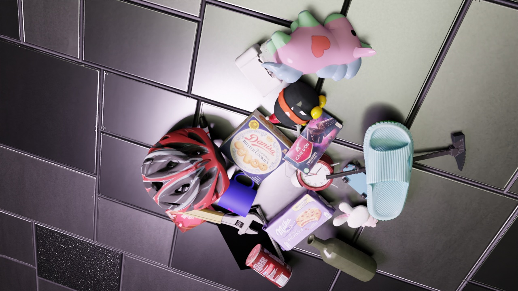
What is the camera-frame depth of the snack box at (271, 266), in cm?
107.9
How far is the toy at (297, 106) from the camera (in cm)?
86.4
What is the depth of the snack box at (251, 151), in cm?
95.6
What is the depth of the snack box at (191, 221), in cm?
110.5
